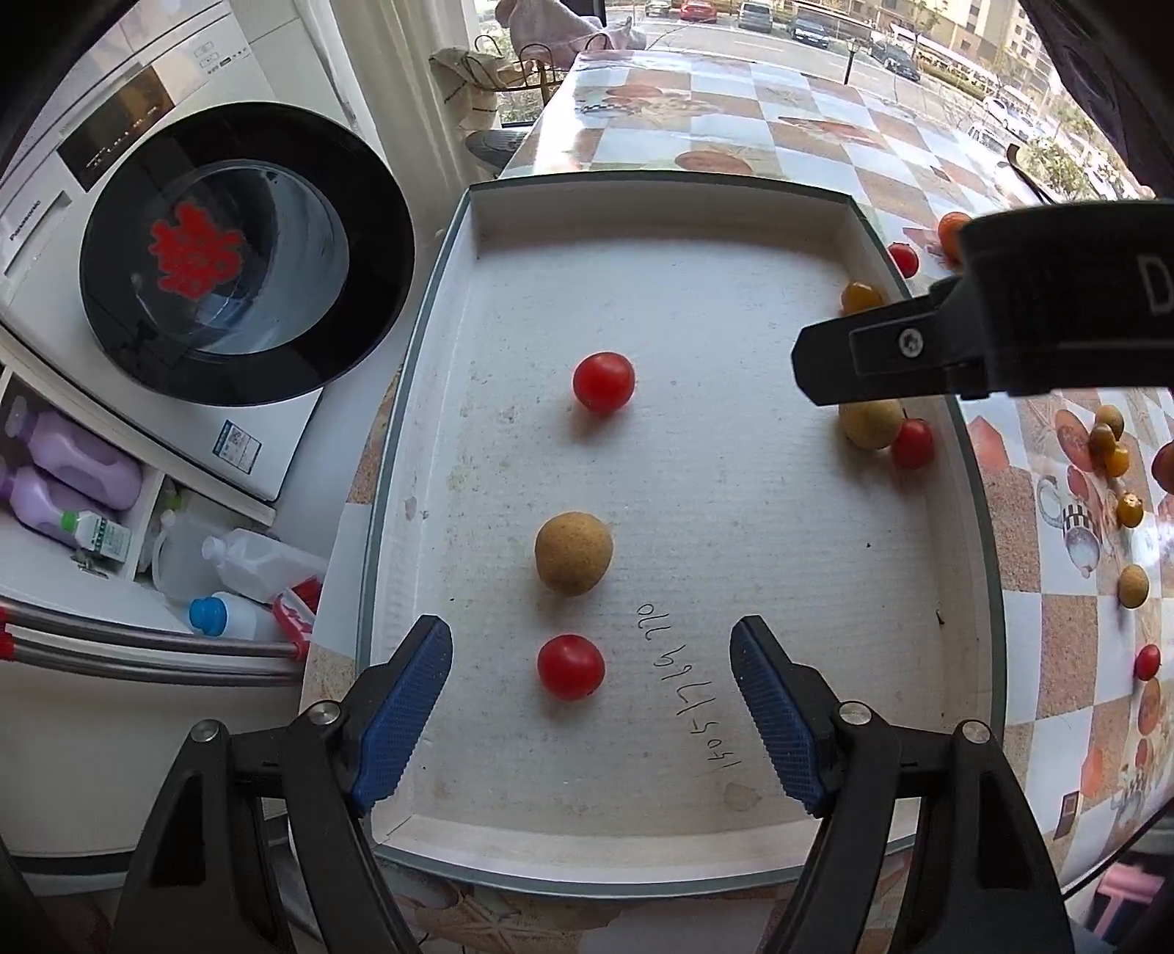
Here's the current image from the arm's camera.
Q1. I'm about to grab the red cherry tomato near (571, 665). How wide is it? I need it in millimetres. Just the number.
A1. 20

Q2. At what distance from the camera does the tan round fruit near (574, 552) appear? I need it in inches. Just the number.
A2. 5.2

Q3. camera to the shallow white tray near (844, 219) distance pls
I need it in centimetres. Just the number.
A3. 18.5

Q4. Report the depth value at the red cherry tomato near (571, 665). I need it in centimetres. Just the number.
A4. 12.7

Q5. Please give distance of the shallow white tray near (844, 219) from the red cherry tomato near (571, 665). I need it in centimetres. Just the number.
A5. 25.8

